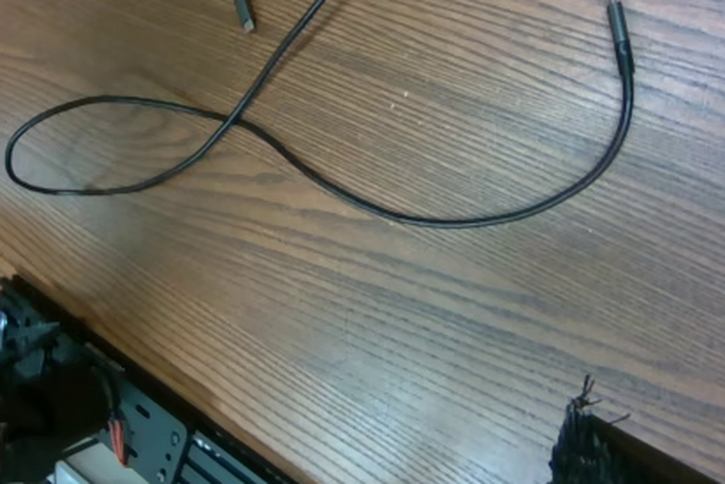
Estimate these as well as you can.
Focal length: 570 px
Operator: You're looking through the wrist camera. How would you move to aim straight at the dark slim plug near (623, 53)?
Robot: 6.7 in right / 1.3 in up
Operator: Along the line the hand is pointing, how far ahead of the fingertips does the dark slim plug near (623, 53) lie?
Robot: 8.7 in
